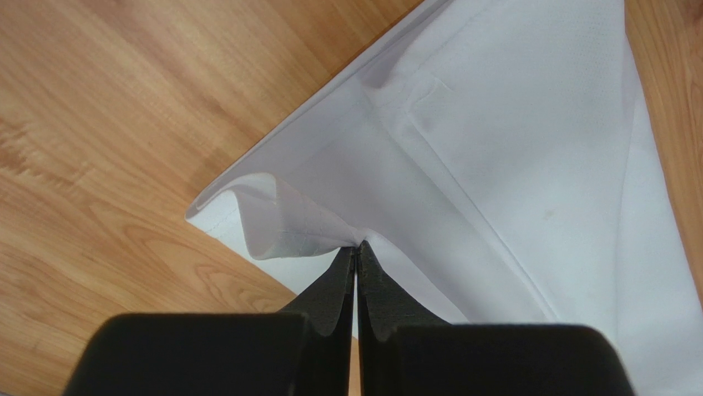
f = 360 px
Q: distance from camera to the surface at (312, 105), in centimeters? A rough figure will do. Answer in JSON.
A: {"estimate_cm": 17}
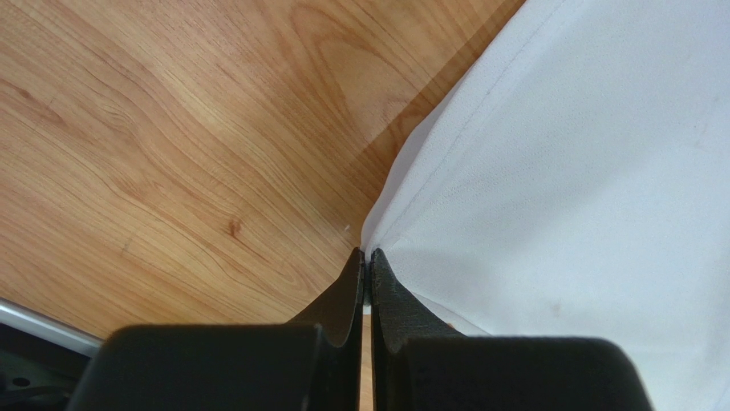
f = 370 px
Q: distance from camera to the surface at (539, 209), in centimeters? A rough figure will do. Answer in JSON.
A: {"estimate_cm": 17}
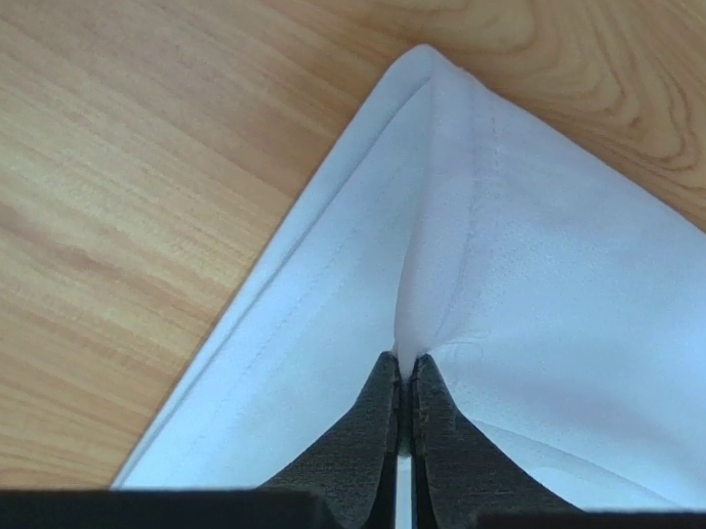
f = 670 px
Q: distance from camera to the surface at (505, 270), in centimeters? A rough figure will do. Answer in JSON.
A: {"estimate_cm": 21}
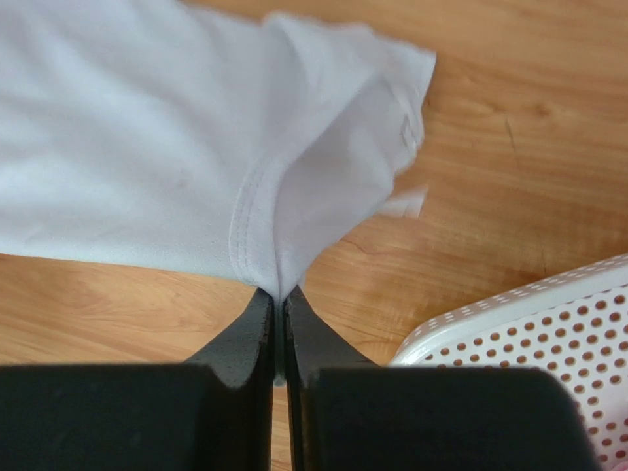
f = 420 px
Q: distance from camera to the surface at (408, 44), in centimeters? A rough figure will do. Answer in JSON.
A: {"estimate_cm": 29}
